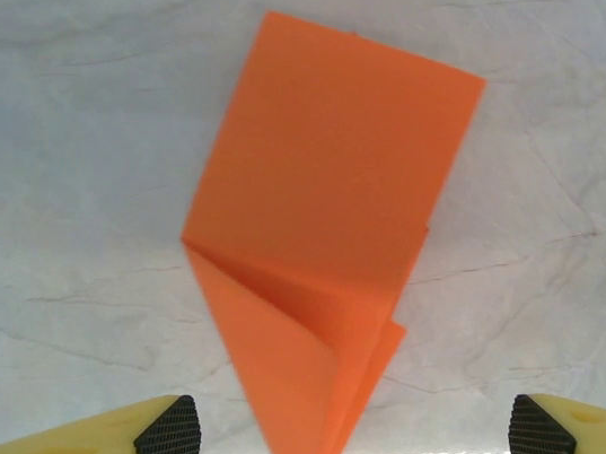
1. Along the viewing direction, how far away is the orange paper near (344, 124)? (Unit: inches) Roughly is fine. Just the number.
7
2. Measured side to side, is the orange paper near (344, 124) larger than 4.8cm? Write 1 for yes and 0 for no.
1
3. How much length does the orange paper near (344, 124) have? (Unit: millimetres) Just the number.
158
